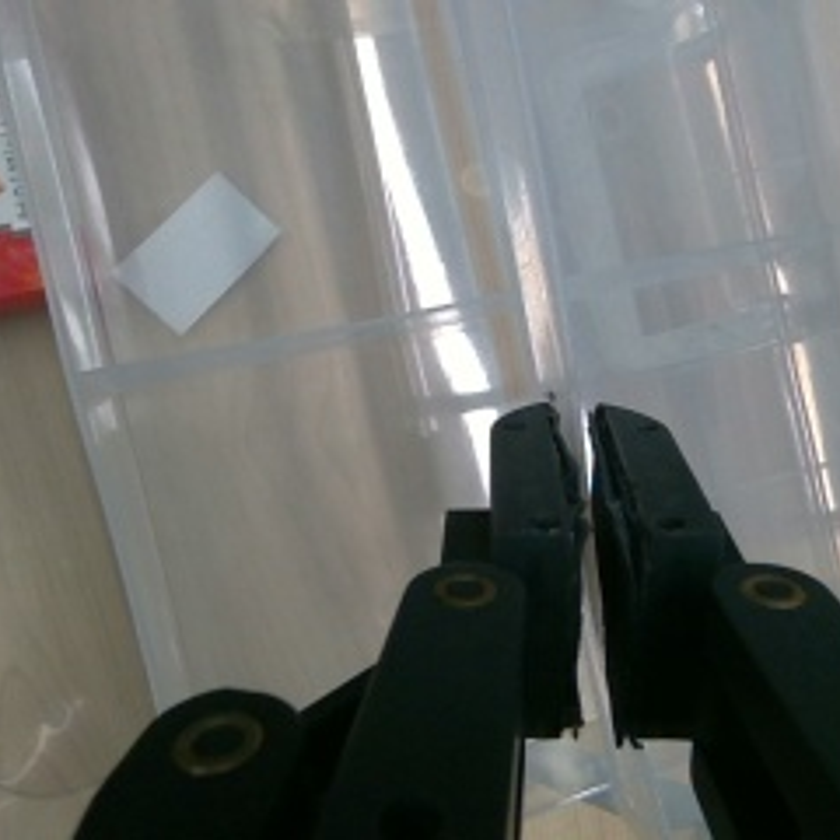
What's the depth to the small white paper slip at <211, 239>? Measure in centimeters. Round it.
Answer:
~28 centimeters
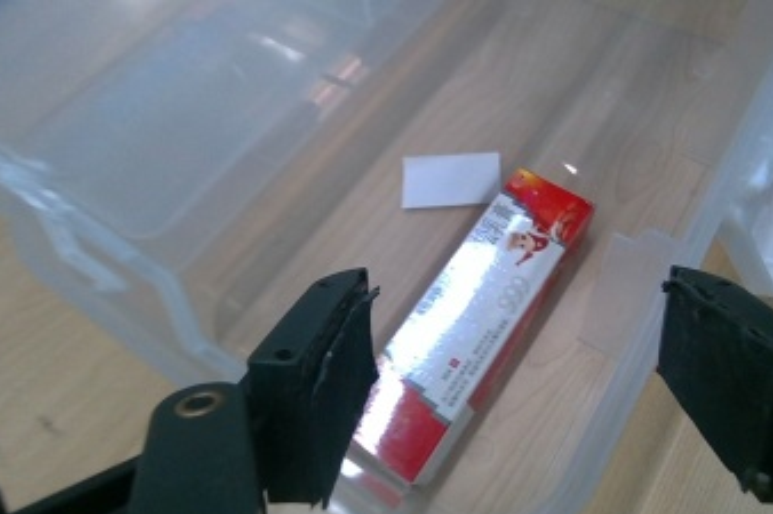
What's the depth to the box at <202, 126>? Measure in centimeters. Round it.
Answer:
~30 centimeters
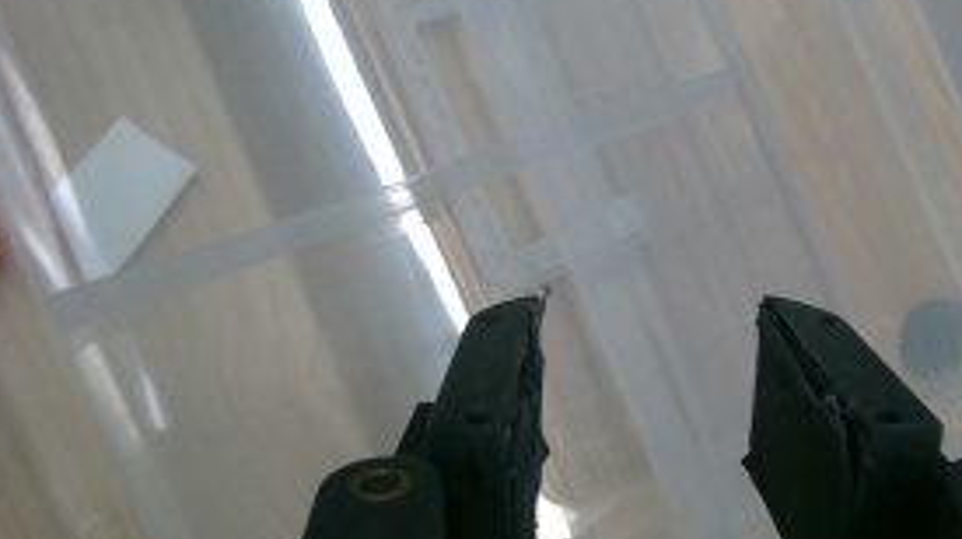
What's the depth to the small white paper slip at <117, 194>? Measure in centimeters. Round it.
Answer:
~26 centimeters
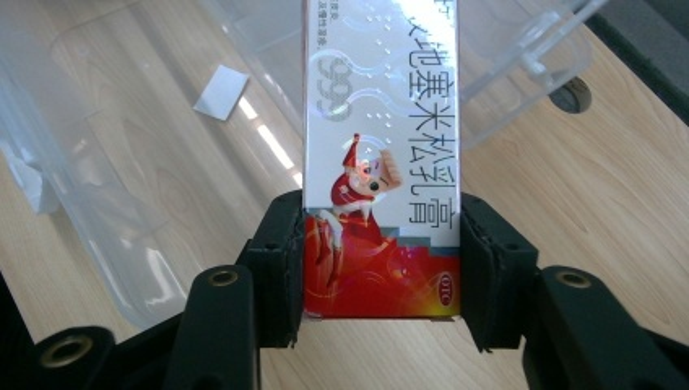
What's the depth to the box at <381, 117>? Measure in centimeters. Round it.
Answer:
~9 centimeters
